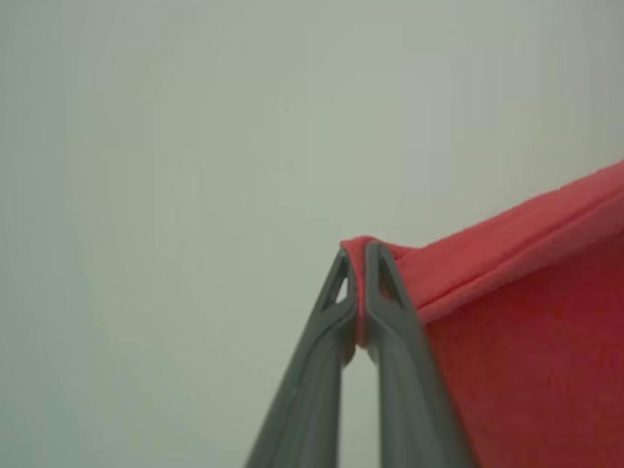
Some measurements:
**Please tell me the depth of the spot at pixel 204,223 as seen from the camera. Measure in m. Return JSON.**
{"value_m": 0.421}

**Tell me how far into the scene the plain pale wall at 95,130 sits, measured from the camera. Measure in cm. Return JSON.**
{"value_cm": 43.5}

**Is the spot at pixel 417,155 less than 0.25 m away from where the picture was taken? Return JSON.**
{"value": false}

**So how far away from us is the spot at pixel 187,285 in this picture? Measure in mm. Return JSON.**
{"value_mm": 412}

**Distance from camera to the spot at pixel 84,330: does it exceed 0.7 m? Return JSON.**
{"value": false}

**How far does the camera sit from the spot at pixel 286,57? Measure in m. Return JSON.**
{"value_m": 0.445}

